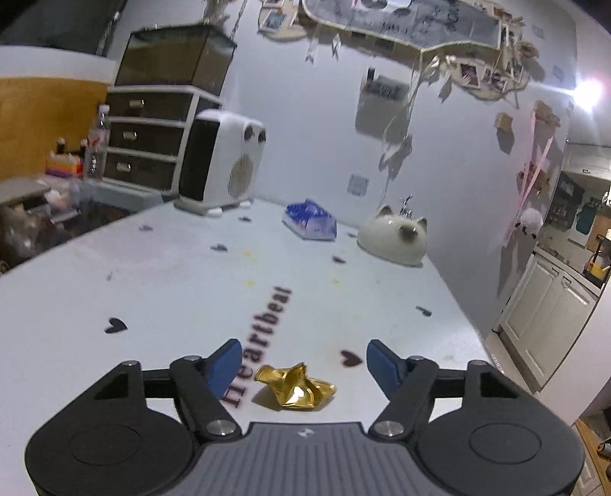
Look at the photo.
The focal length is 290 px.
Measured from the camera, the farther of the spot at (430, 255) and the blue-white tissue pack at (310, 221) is the spot at (430, 255).
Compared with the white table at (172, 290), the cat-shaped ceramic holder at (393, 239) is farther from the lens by 30.5 centimetres.
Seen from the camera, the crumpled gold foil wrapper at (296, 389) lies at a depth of 22.9 centimetres.
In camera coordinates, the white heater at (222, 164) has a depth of 55.4 centimetres.
